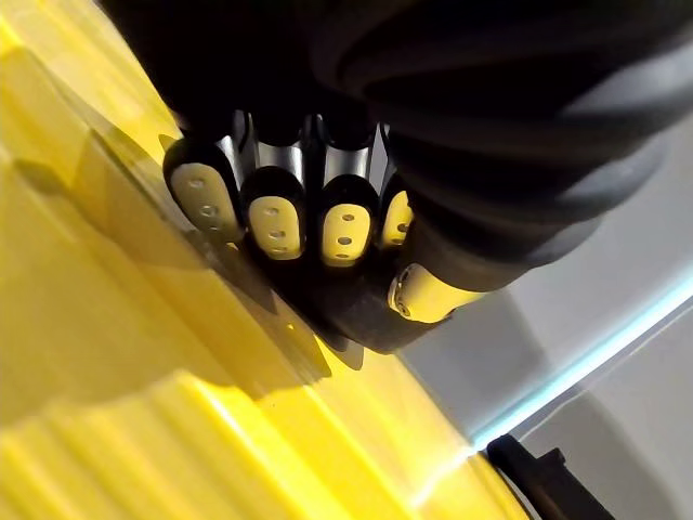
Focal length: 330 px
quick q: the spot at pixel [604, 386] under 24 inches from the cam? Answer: No
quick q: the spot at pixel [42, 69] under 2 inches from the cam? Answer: No
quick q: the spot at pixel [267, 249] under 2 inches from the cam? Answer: No
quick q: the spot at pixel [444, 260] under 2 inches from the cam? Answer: No
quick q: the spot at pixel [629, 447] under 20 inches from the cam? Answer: No
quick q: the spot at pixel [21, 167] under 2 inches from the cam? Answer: No
